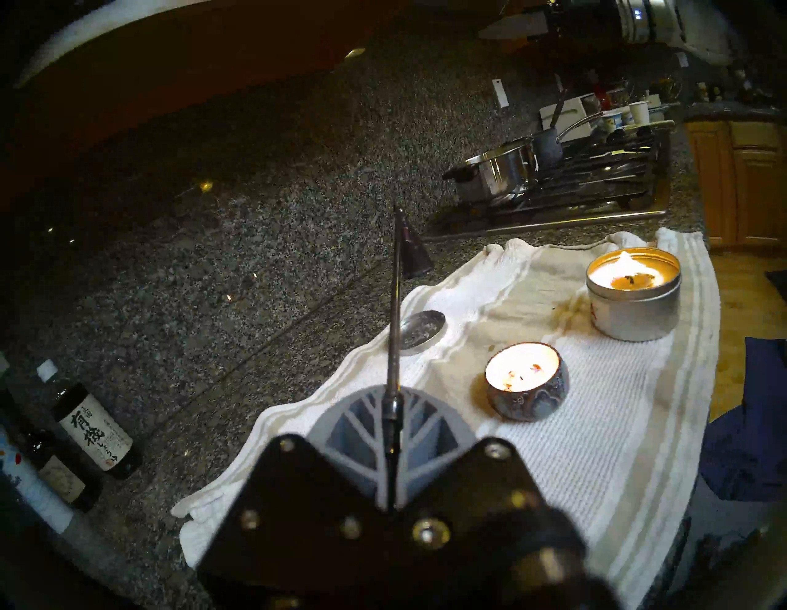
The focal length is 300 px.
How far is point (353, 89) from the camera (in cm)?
66.2
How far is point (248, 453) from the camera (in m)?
0.307
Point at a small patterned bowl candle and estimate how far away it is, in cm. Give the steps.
Pixel: (526, 373)
Edge pixels: (486, 385), (568, 378)
Size in pixels = √((568 − 486)² + (385 − 378)²) = 82 px
Real size ≈ 5.8 cm
Depth = focal length × real size ÷ size in pixels = 300 × 5.8 ÷ 82 = 21.2 cm
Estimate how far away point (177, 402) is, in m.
0.479
